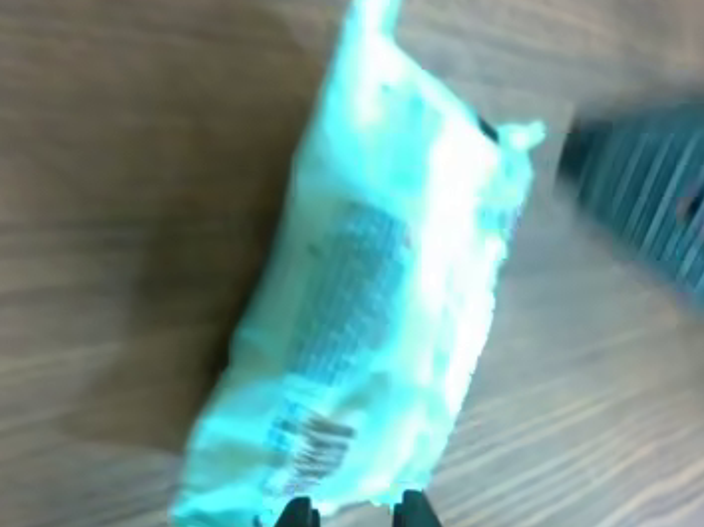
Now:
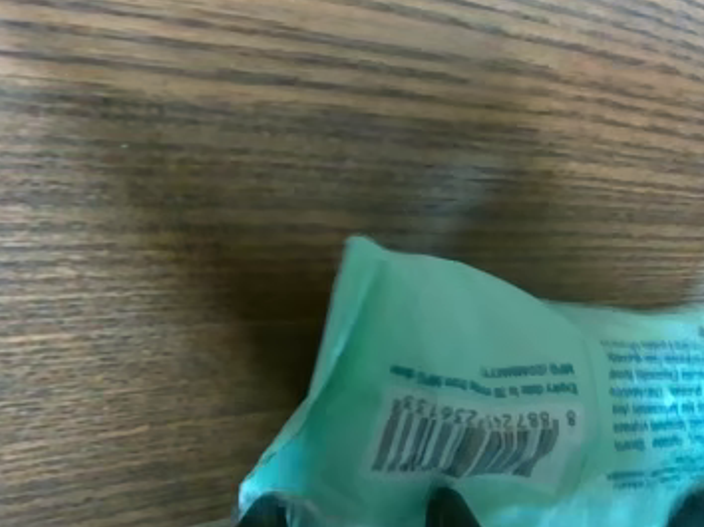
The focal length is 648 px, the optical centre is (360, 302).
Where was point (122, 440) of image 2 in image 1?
[56, 199]
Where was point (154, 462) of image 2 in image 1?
[81, 219]
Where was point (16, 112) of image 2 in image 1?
out of view
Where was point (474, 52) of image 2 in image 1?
out of view
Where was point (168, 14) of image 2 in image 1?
out of view
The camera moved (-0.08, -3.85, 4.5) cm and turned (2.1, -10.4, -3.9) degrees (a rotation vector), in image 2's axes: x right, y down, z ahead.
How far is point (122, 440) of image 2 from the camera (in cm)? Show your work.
Match in image 1: (56, 199)
Lens distortion: small
Corrected for the turn = (56, 199) rotated by (-2.1, 10.4, 3.9) degrees = (197, 214)
Shift in y = 214 − 440 = -226 px
Pixels from centre = 214 − 302 = -88 px
Depth = (focal length × move down − pixels from centre × move ahead) / shift = (648 × (-3.85) − (-88) × 4.5) / (-226) = (-2494.8 − (-396)) / (-226) = -2098.8 / (-226) = 9.3 cm
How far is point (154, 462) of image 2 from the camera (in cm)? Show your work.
Match in image 1: (81, 219)
Lens distortion: small
Corrected for the turn = (81, 219) rotated by (-2.1, 10.4, 3.9) degrees = (217, 233)
Shift in y = 233 − 462 = -229 px
Pixels from centre = 233 − 302 = -69 px
Depth = (focal length × move down − pixels from centre × move ahead) / shift = (648 × (-3.85) − (-69) × 4.5) / (-229) = (-2494.8 − (-310.5)) / (-229) = -2184.3 / (-229) = 9.5 cm
